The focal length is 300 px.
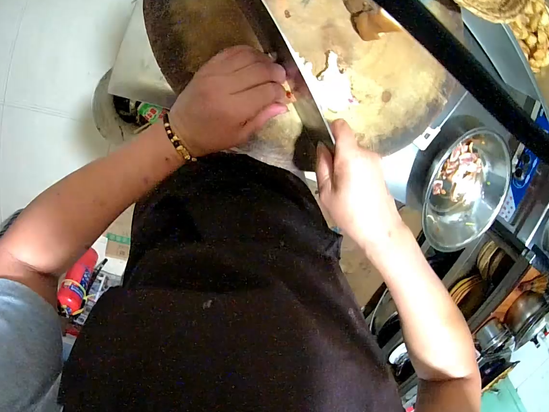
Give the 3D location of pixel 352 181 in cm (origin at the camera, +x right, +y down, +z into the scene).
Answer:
(6.9, -2.2, 25.6)

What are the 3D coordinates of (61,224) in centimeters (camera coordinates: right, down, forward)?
(-18.1, 1.2, 20.6)

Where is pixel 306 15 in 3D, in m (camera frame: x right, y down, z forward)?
(0.041, -0.215, 0.282)

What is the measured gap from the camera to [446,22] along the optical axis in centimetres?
30.7

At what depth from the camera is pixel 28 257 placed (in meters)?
0.189

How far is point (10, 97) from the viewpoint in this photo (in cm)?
82.6

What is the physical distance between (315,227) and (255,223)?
67 mm

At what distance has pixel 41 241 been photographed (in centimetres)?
19.6

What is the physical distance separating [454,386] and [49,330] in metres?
0.389

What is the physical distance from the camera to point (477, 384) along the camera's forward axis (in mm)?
228

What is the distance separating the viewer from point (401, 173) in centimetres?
52.7

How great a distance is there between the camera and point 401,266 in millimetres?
261

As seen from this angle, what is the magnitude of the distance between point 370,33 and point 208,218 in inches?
11.24

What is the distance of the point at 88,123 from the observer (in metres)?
1.073

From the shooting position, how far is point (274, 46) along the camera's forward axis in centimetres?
29.1
